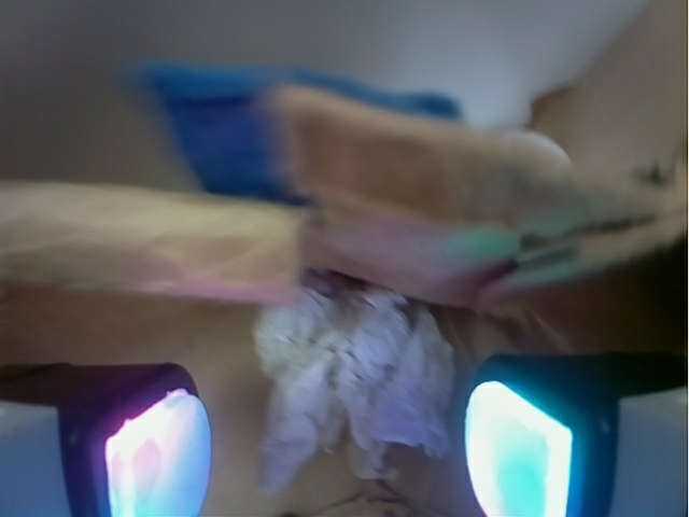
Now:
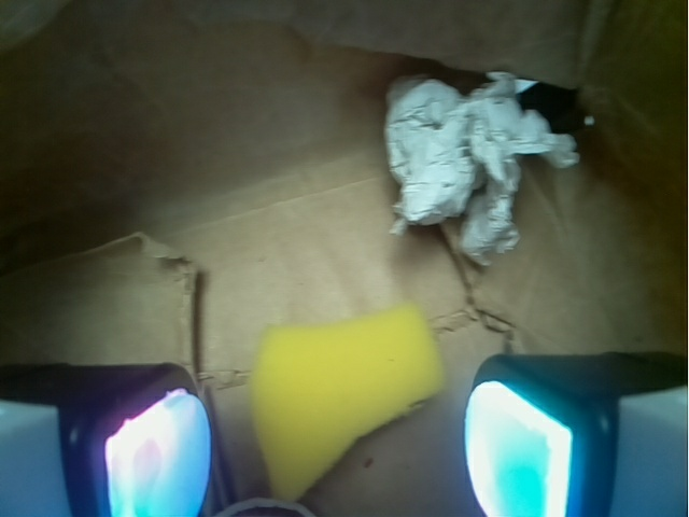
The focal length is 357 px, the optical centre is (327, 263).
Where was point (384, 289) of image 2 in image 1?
hidden
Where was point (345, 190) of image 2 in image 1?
[230, 361]
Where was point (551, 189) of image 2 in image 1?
[471, 344]
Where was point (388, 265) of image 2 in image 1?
hidden
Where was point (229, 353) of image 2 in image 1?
out of view
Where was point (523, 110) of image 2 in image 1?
[410, 330]
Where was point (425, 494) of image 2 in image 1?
out of view
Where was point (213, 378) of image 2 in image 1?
out of view
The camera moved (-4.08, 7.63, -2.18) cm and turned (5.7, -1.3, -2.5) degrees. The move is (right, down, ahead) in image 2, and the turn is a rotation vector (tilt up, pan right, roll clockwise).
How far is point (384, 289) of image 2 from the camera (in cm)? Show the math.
Same point in image 1: hidden, so can't triangulate
Estimated depth ≈ 13.3 cm
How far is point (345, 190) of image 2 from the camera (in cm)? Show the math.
Same point in image 1: (230, 361)
Lens distortion: small
Corrected for the turn = (230, 361) rotated by (-5.7, 1.3, 2.5) degrees = (231, 395)
Parallax in y = 395 − 190 = 205 px
Pixels from centre = 395 − 263 = 132 px
Depth = (focal length × move down − pixels from centre × move ahead) ÷ parallax = (357 × 7.63 − 132 × (-2.18)) ÷ 205 = (2723.91 − (-287.76)) ÷ 205 = 3011.67 ÷ 205 = 14.7 cm
